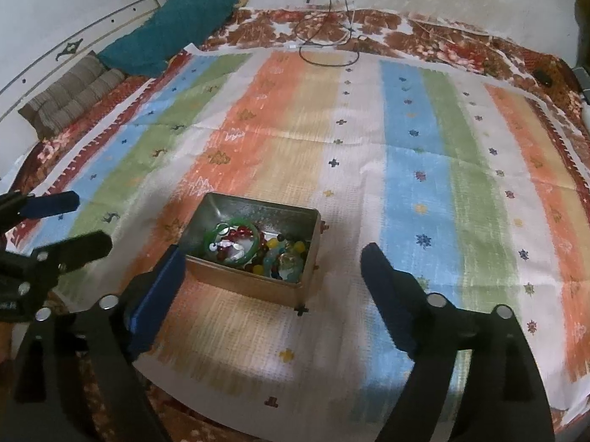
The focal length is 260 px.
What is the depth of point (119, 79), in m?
0.76
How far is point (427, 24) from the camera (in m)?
0.74
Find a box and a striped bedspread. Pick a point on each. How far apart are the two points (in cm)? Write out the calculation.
Box: pixel (300, 223), depth ≈ 29.9 cm
Striped bedspread: pixel (448, 167), depth ≈ 37.4 cm
Gap across the image ≈ 27.4 cm
Depth gap = 37.4 - 29.9 = 7.5 cm
Distance = sqrt(gap across the image^2 + depth gap^2) = sqrt(27.4^2 + 7.5^2) = 28.4 cm
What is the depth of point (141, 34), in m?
0.78
